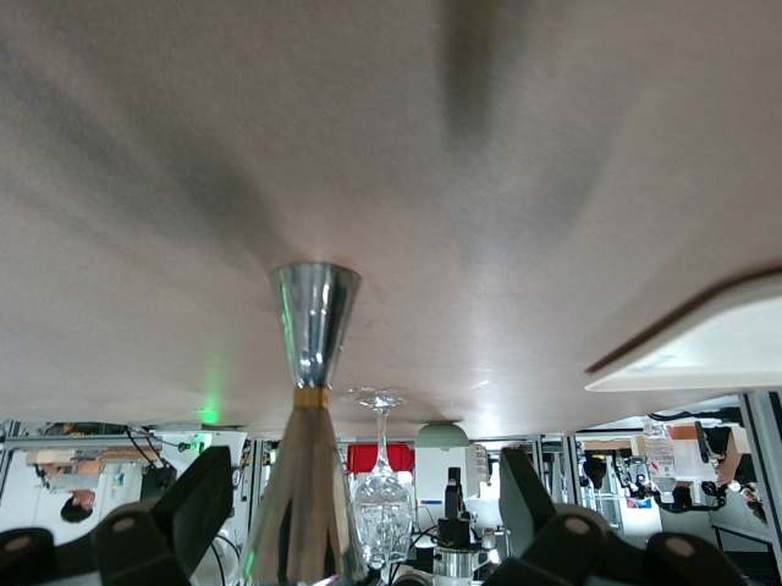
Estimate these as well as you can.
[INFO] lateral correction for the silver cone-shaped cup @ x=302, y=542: left by 2.1cm
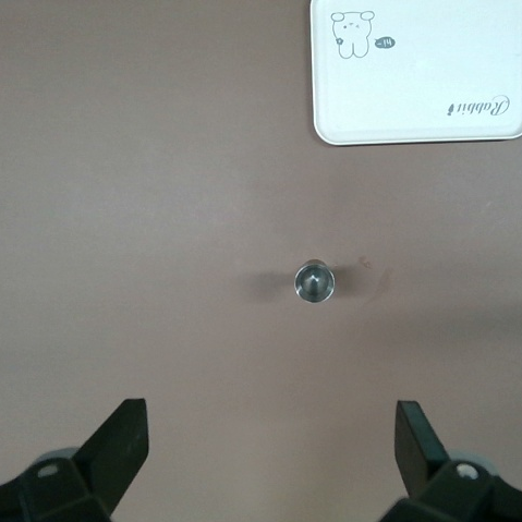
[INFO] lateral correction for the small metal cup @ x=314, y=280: right by 3.3cm
